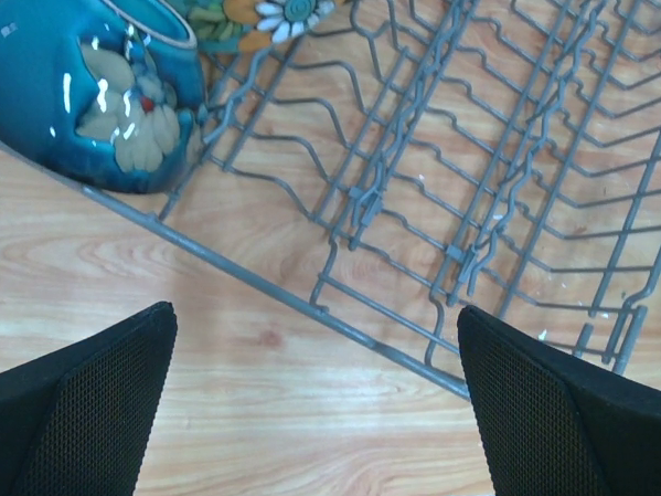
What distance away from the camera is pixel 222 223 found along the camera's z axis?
12.49 inches

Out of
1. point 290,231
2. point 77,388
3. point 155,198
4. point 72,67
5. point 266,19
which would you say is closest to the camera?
point 77,388

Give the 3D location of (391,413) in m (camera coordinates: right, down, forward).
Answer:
(0.043, 0.118, 0.340)

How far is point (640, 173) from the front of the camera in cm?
41.3

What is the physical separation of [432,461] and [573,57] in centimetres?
34.0

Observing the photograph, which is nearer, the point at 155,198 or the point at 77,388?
the point at 77,388

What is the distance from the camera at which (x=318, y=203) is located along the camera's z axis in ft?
1.101

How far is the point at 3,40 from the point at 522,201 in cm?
34.6

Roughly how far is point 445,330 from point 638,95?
0.273 meters

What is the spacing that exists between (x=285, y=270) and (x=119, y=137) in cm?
14.8

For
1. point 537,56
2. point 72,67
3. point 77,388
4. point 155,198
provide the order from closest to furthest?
point 77,388, point 72,67, point 155,198, point 537,56

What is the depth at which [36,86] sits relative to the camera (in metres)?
0.190

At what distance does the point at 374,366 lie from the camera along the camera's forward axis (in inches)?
13.34

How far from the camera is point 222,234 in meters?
0.317

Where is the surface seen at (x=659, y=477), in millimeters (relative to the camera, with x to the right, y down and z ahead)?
(42, 29, 61)

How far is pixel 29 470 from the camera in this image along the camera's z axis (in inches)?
2.86

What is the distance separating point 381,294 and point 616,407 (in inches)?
10.73

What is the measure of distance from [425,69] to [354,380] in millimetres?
236

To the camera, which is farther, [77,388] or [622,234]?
[622,234]

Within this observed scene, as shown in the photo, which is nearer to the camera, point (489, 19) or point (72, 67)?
point (72, 67)

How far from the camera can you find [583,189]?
396mm

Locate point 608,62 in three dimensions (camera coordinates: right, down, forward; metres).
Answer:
(0.236, -0.157, 0.409)

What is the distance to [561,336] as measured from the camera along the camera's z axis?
382mm
